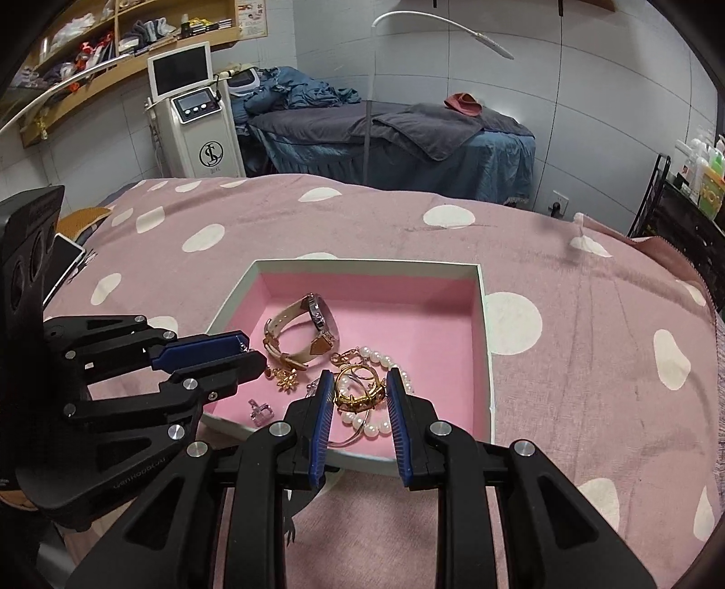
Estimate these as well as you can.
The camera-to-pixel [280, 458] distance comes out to sixty-nine millimetres.
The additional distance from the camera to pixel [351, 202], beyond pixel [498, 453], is three hundred ten millimetres.
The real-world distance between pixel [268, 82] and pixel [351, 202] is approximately one thousand six hundred sixty-four millimetres.
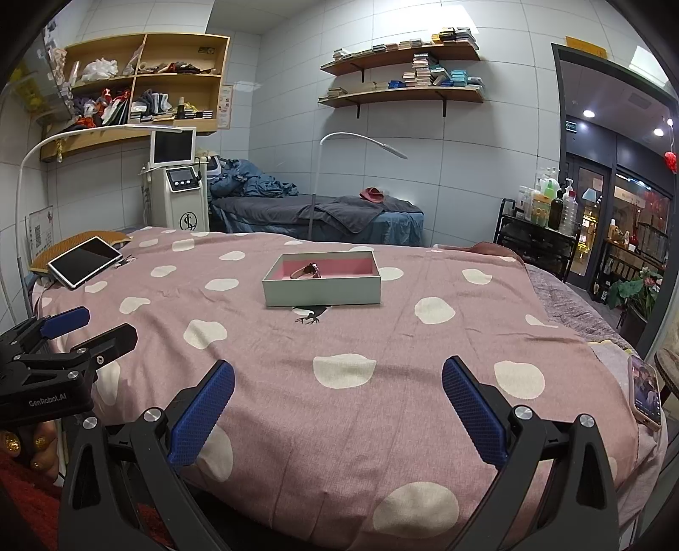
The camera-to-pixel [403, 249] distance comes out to six hundred ninety-four millimetres.
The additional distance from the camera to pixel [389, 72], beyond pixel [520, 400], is one thousand one hundred fifty-two millimetres.
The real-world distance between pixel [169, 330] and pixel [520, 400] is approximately four hundred fifty-five millimetres.
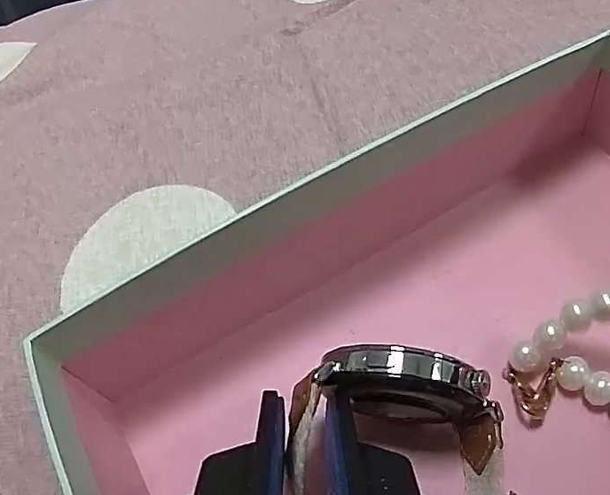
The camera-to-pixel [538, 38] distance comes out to two hundred seventeen millimetres.
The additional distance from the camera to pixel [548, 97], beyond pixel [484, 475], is twenty-eight millimetres.
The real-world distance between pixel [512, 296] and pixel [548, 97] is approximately sixty-four millimetres.
